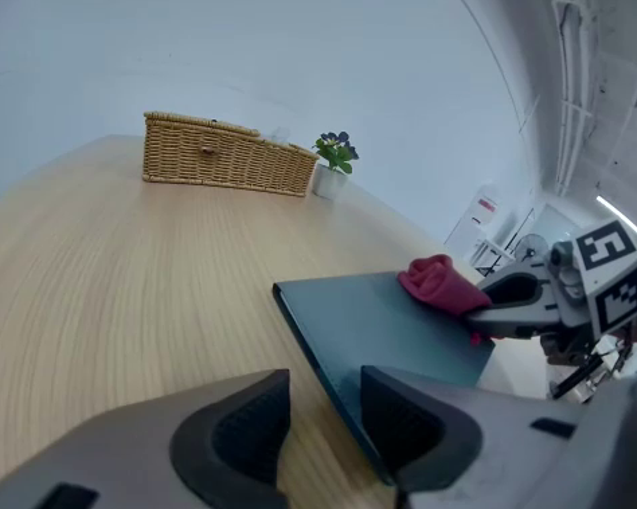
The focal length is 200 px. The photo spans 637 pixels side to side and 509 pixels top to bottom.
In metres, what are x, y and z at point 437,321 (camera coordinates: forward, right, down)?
(0.194, 0.130, 0.072)

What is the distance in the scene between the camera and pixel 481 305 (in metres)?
0.184

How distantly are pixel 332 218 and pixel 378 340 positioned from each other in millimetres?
281

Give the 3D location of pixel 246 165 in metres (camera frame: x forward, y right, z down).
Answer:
(0.330, -0.126, -0.157)

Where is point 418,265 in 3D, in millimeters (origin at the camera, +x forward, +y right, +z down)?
(222, 118, 12)

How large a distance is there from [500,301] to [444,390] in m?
0.224

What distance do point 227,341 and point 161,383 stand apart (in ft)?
0.153

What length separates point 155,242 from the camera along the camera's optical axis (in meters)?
0.163

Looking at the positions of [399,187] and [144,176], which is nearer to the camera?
[144,176]

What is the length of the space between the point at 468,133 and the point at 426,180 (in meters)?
0.560

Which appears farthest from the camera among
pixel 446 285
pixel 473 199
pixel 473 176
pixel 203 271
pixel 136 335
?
pixel 473 199

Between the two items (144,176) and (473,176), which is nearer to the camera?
(144,176)

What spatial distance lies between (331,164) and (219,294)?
1.252ft

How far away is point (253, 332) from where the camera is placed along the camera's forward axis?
13.0cm

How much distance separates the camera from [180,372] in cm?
8.9

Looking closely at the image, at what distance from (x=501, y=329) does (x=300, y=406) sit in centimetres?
21.1

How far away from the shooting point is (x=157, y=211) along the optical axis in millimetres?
204

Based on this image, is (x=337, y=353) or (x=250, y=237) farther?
(x=250, y=237)

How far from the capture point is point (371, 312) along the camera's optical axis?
0.150m

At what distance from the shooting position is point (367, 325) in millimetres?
141

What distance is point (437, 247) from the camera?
1.747ft

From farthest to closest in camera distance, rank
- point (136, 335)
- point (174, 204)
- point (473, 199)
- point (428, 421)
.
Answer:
1. point (473, 199)
2. point (174, 204)
3. point (136, 335)
4. point (428, 421)

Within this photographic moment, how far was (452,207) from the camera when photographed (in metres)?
1.645
